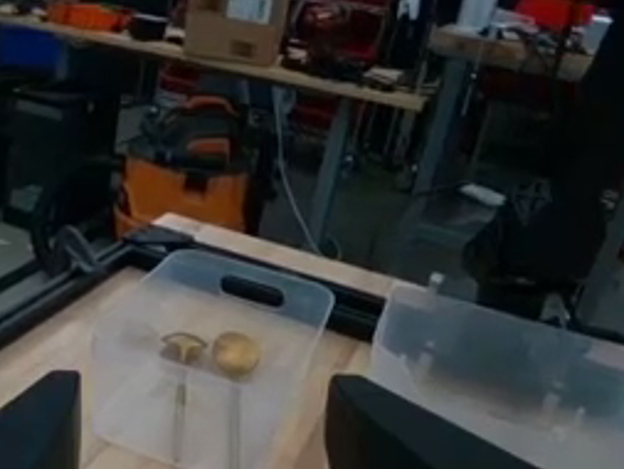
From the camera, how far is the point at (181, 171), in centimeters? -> That's 273.7 centimeters.
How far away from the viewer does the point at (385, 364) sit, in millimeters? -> It's 719 millimeters away.
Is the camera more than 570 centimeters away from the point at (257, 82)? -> no
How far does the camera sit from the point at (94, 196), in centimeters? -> 301.1 centimeters or so.
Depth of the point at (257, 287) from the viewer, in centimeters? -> I'd estimate 68.8 centimeters.
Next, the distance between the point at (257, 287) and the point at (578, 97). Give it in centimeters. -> Approximately 28.4 centimeters.
